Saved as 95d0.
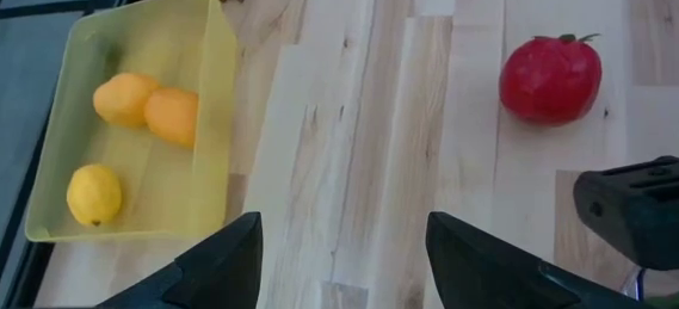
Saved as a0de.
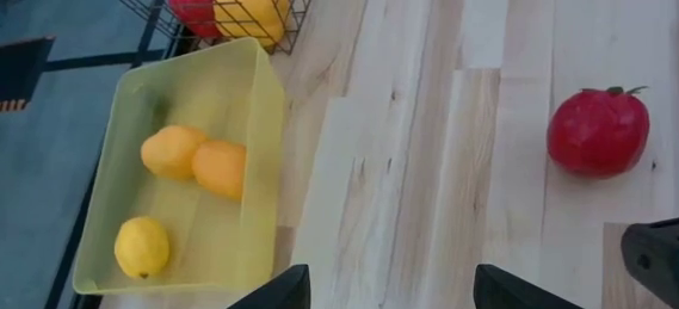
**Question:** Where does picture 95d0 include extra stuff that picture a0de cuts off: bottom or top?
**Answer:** Bottom.

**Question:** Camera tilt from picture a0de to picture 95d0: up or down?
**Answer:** Down.

